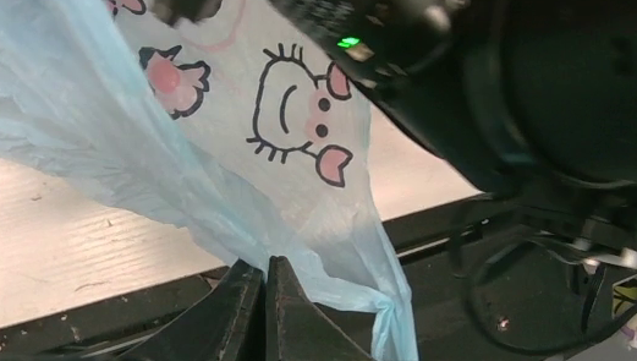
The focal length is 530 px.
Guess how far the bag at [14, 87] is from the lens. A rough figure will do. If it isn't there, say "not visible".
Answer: 0.24 metres
